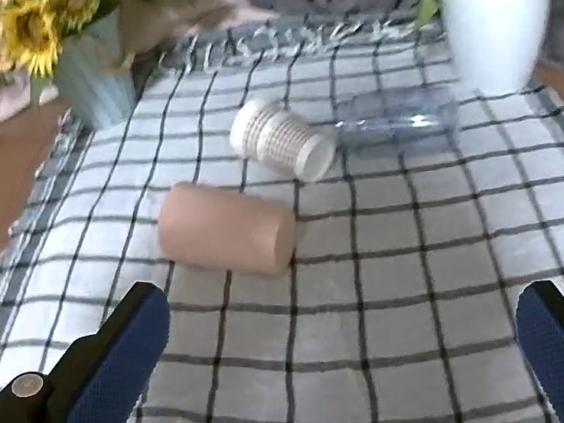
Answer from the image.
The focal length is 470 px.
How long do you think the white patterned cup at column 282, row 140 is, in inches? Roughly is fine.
Approx. 4 in
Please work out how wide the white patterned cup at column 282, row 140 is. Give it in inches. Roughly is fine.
Approx. 2 in
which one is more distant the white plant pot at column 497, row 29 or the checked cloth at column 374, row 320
The white plant pot
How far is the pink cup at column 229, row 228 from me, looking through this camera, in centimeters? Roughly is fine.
Approx. 38 cm
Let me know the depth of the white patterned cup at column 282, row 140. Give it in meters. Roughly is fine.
Approx. 0.47 m
